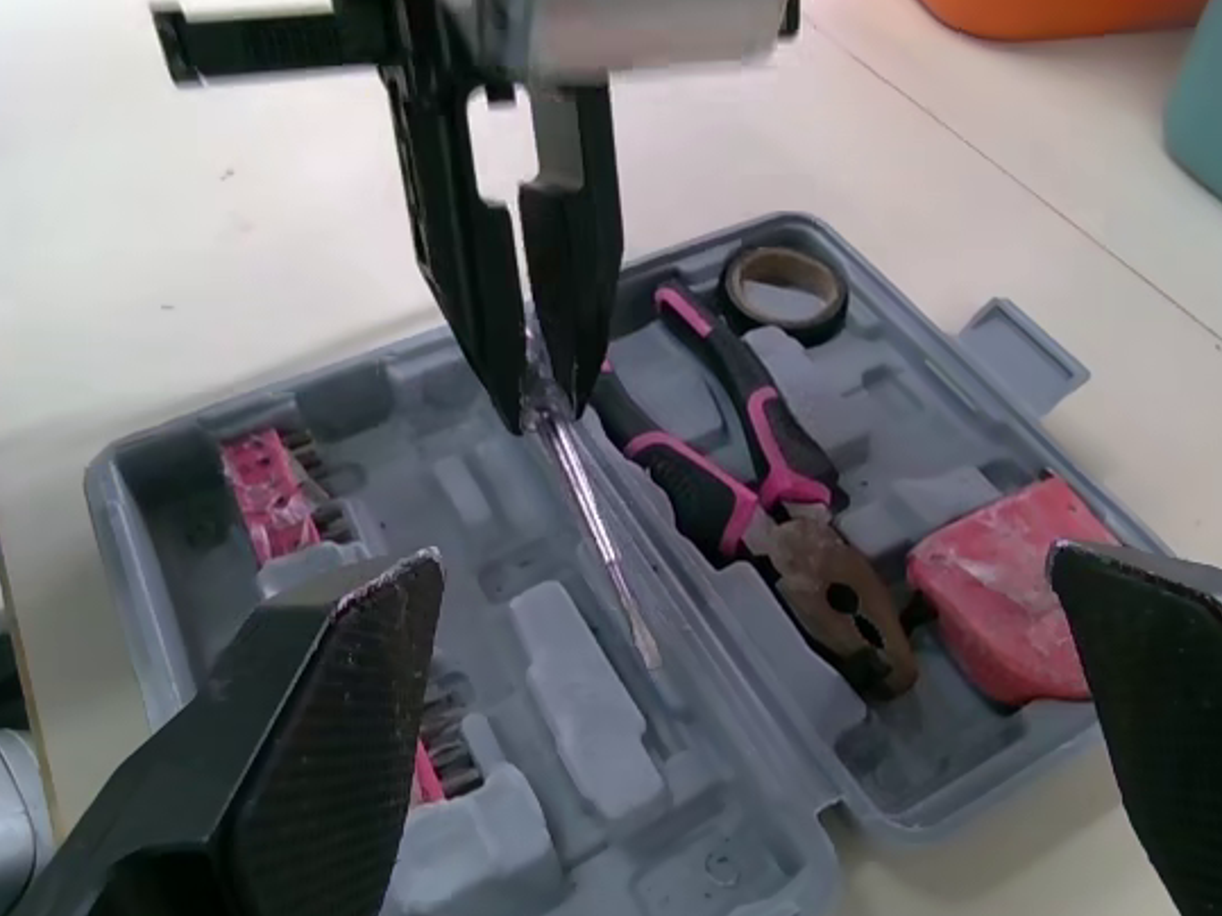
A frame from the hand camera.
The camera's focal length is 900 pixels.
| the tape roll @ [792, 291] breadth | 43 millimeters |
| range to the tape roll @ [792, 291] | 311 millimeters |
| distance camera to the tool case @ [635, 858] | 197 millimeters |
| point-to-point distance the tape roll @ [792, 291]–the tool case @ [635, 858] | 197 millimeters |
